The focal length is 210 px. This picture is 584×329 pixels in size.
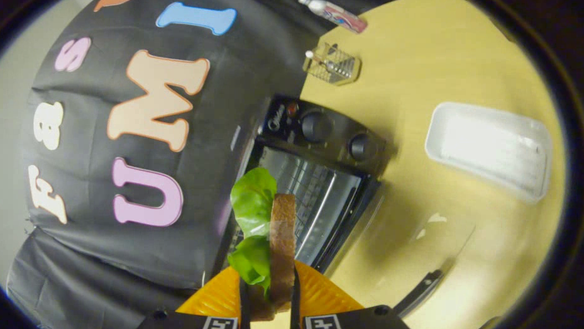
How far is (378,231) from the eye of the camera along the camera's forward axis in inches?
10.89

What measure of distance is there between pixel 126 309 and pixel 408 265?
1033 mm

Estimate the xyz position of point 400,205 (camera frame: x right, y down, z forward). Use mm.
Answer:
(155, 62, 260)

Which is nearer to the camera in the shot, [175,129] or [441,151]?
[441,151]

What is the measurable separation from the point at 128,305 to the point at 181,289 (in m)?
0.316

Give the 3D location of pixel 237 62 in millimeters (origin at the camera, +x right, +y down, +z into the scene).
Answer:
(-171, -400, 599)

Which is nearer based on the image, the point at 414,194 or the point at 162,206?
the point at 414,194

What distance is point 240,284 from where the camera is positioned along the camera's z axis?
9.0 centimetres

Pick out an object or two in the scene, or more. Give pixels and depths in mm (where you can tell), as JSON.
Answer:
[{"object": "toaster oven", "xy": [318, 168]}, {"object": "pale yellow wooden table", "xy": [447, 61]}, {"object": "wire rack", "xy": [312, 193]}, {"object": "sandwich", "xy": [282, 243]}, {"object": "black cloth wall", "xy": [114, 231], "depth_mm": 586}, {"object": "dark handle", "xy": [418, 290]}]

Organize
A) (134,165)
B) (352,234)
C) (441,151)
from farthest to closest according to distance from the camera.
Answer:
1. (134,165)
2. (352,234)
3. (441,151)

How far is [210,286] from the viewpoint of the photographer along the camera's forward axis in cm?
8.4

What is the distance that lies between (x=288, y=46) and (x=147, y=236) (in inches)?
40.27

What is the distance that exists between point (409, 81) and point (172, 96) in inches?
25.42

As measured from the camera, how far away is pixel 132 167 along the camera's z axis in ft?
1.848

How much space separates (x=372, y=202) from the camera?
0.995ft

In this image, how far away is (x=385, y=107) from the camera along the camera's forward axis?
33.4cm

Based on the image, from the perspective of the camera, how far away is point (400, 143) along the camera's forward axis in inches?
11.25

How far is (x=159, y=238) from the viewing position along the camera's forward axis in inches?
26.65
